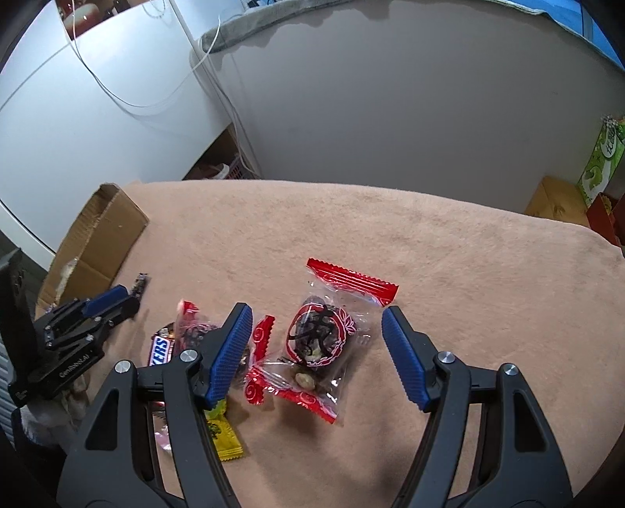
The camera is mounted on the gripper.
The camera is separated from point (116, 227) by 22.3 centimeters.
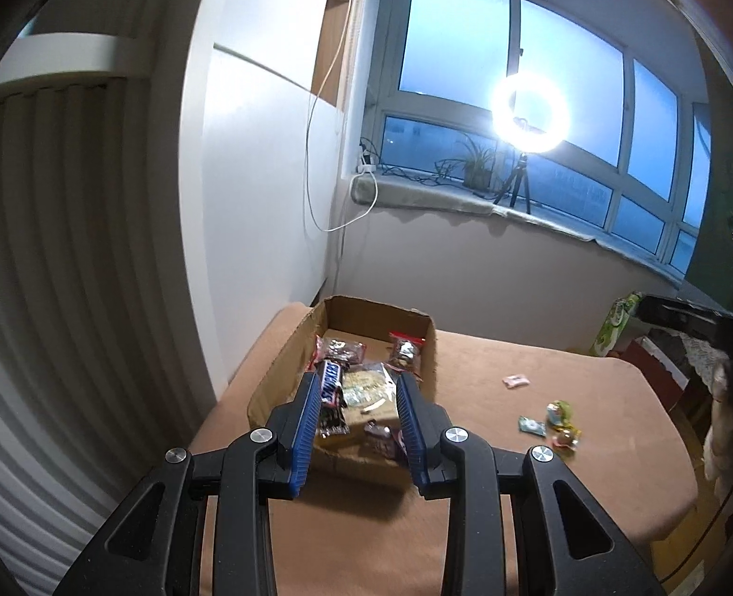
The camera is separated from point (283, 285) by 53.4 centimeters.
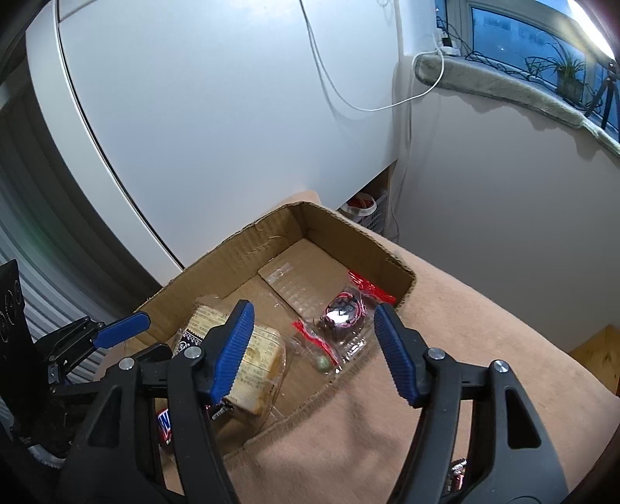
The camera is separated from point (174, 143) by 22.4 centimeters.
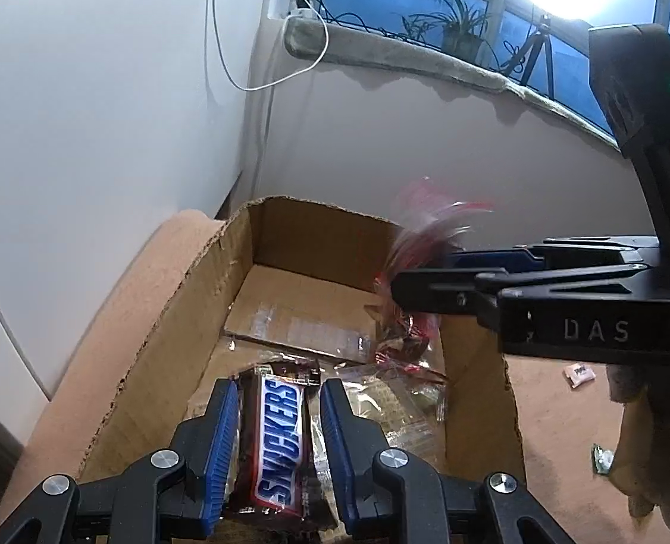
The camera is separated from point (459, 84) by 60.9 centimeters.
